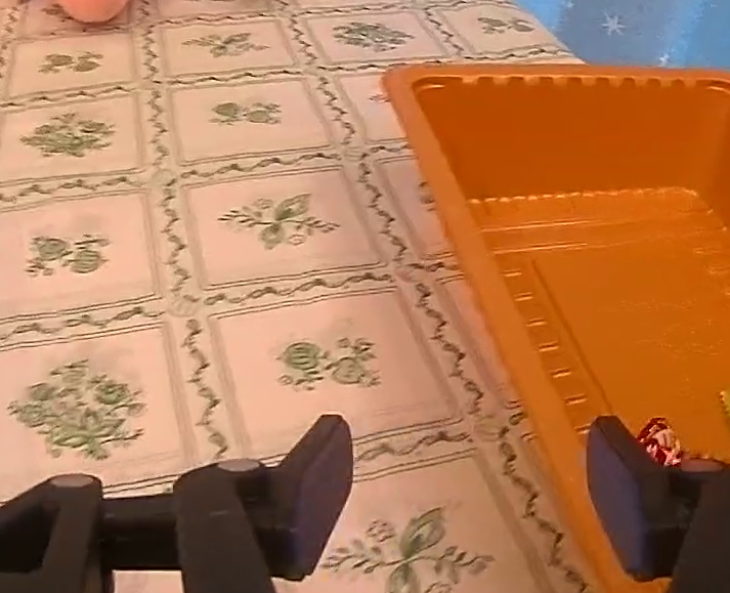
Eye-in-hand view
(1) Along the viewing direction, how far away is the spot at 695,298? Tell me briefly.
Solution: 350 mm from the camera.
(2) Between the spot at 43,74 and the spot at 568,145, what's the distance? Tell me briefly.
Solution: My estimate is 319 mm.
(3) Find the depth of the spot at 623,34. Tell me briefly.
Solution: It's roughly 865 mm from the lens.
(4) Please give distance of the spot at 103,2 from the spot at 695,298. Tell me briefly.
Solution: Looks like 407 mm.
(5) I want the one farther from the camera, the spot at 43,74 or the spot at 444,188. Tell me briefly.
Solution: Farther: the spot at 43,74
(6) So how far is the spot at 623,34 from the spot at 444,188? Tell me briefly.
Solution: Around 702 mm.
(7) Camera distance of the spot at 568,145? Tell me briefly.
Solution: The spot at 568,145 sits about 383 mm away.
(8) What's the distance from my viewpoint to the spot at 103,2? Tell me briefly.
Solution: 464 mm.
